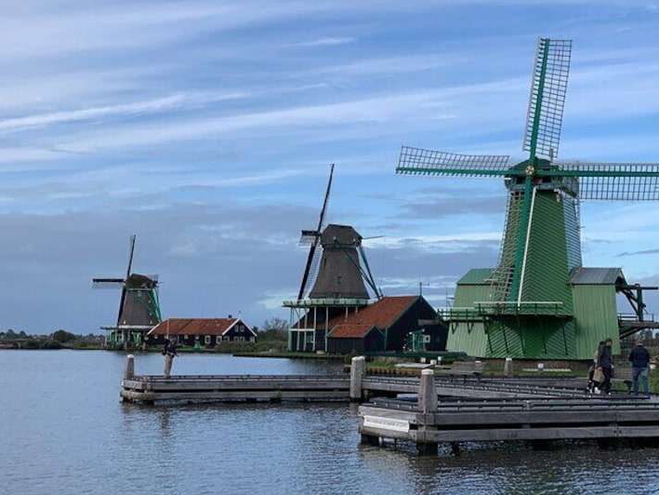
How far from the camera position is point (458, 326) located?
6156 cm

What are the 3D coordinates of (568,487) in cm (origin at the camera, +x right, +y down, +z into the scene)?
(514, 515, 2228)

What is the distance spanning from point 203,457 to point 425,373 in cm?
608

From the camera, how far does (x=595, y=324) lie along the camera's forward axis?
57277mm

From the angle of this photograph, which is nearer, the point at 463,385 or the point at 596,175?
the point at 463,385

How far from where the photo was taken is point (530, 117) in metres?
60.3

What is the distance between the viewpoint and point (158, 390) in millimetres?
40166

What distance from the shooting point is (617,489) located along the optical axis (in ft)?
72.4

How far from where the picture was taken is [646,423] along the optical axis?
28.1 metres

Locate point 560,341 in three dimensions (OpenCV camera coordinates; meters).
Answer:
(12.86, 5.24, 57.53)

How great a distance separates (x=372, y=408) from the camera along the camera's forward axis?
91.9 ft

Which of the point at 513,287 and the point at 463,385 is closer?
the point at 463,385

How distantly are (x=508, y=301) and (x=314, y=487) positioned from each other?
1392 inches

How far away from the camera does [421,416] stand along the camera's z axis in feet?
84.8

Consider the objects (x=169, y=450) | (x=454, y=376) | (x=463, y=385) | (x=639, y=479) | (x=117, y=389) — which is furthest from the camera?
(x=117, y=389)

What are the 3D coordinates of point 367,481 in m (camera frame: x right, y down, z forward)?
(0.83, 5.12, 22.76)

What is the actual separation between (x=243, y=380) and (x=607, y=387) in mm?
16008

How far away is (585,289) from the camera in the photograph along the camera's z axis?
5728cm

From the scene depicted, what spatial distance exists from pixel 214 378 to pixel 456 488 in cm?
2091

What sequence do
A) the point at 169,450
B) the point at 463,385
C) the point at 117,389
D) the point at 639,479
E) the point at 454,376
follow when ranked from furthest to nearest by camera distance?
the point at 117,389 > the point at 454,376 > the point at 463,385 > the point at 169,450 > the point at 639,479

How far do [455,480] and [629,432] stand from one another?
7265 mm

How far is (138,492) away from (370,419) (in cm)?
800

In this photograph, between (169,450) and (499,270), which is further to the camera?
(499,270)
